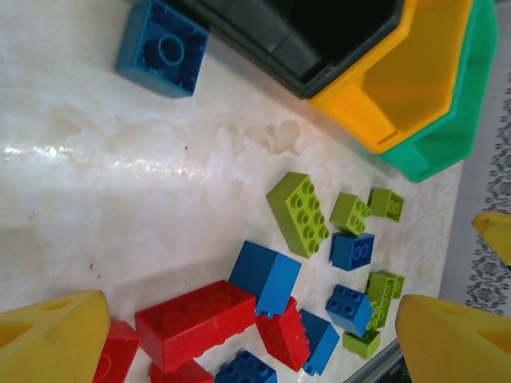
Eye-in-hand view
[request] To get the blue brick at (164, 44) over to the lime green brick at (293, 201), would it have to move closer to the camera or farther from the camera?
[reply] farther
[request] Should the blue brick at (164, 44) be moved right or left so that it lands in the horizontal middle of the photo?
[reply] right
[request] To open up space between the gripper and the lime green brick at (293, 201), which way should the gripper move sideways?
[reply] left
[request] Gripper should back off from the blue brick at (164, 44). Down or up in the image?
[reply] down
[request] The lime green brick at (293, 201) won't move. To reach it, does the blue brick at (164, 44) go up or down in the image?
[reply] down
